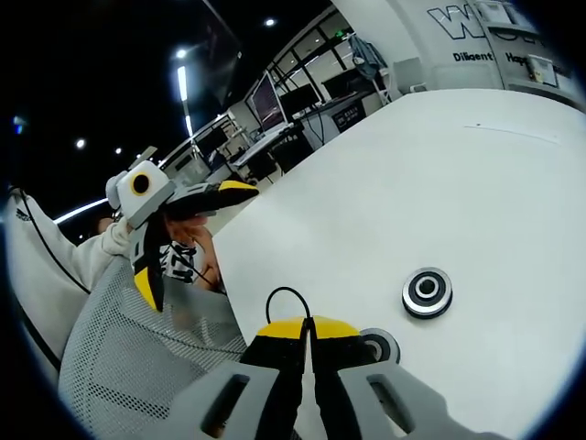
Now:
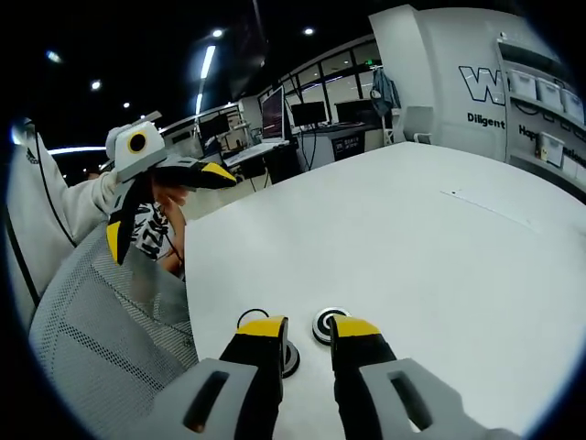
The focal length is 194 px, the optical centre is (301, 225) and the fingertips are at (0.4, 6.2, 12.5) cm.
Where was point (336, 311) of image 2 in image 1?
[429, 272]
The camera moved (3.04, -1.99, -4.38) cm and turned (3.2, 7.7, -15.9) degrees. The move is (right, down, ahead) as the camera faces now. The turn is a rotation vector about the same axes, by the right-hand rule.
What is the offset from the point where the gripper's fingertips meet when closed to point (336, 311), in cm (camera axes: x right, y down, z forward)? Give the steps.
Same point in image 1: (429, 272)
Lens distortion: too large to triangulate
Depth: about 18.5 cm
Right of the camera: about 3.6 cm
Down from the camera: about 8.9 cm
Offset = (right, down, depth) - fingertips = (3.6, 8.9, 18.5) - (0.4, 6.2, 12.5) = (3.2, 2.7, 6.0) cm
Between the fingers? no
